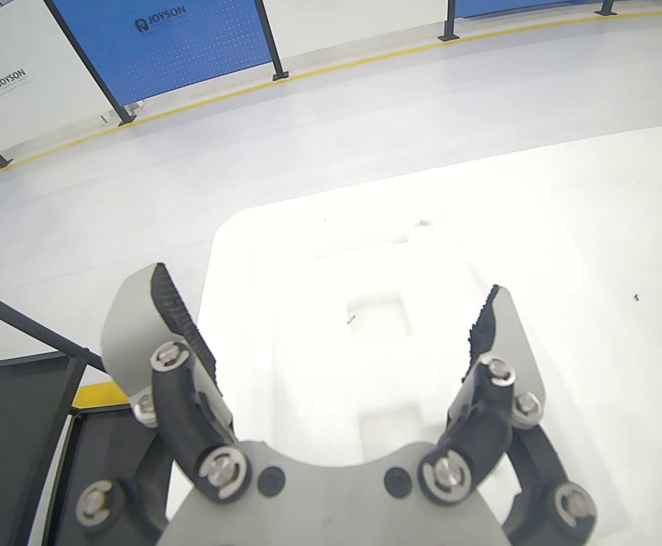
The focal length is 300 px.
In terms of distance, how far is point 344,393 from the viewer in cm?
21.8

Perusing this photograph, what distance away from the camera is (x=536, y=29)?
7.113 ft

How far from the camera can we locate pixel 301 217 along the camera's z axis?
0.34 m

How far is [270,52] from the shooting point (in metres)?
2.34

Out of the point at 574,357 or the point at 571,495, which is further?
the point at 574,357

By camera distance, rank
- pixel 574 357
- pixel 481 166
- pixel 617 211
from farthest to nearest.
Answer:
pixel 481 166 → pixel 617 211 → pixel 574 357

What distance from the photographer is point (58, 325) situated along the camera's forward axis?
128.5cm

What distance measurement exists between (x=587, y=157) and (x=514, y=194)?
0.417 feet

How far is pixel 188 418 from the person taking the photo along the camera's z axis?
0.07 meters

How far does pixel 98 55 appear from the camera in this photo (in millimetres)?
2266

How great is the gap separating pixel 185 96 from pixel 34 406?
287.9 cm

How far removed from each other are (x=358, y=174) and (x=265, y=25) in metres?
1.70

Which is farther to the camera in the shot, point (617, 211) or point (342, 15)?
point (342, 15)

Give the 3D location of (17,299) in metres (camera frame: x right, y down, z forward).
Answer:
(-1.615, 0.133, 1.453)

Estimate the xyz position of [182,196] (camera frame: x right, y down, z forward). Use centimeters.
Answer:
(-84.6, -43.7, 168.5)

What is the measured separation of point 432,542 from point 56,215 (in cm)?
261.1

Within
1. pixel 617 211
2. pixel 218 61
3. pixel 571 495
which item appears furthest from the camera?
pixel 218 61

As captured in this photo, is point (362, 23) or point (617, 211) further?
point (362, 23)

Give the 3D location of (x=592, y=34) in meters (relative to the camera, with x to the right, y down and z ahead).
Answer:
(1.957, -1.790, 1.969)

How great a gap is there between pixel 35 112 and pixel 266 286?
360.3 centimetres

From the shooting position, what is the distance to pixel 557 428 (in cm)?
19.3

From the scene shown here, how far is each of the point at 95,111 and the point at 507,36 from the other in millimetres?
3539

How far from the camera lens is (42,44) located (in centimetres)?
211.6
